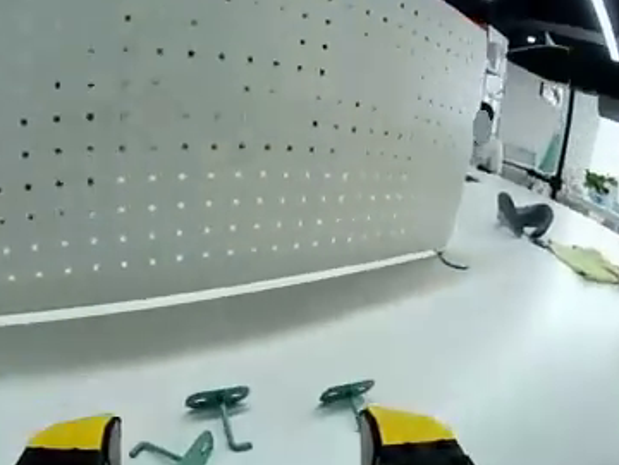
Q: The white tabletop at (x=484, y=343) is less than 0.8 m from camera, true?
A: Yes
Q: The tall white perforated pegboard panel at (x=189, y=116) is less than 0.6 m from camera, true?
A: Yes
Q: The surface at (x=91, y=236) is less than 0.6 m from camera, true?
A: Yes
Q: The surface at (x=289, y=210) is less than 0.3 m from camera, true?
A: No
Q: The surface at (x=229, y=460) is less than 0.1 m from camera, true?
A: No
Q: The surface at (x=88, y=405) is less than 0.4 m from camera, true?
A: Yes
